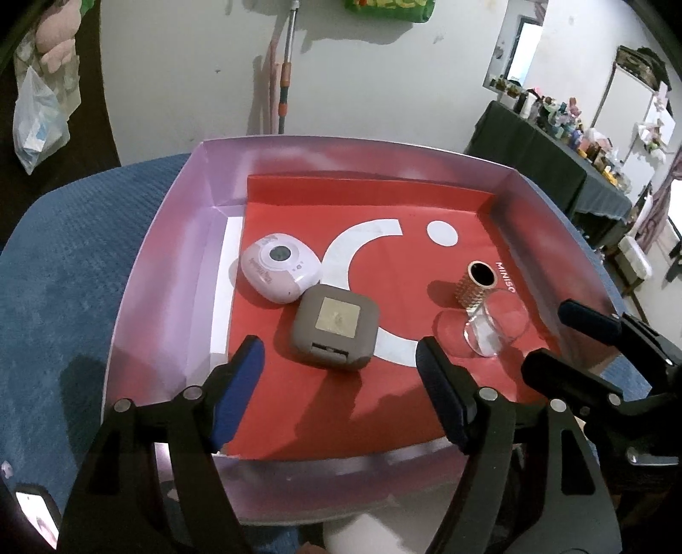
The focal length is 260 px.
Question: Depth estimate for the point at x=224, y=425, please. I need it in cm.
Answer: It's about 6 centimetres away.

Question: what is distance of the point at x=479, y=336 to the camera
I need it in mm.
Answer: It's about 165 millimetres away.

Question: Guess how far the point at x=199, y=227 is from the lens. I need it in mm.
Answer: The point at x=199, y=227 sits about 188 millimetres away.

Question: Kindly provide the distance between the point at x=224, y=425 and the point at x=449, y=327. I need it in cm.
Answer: It comes to 16 centimetres.

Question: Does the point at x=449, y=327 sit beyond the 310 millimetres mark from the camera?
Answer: Nope

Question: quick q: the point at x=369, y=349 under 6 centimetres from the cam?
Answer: Nope

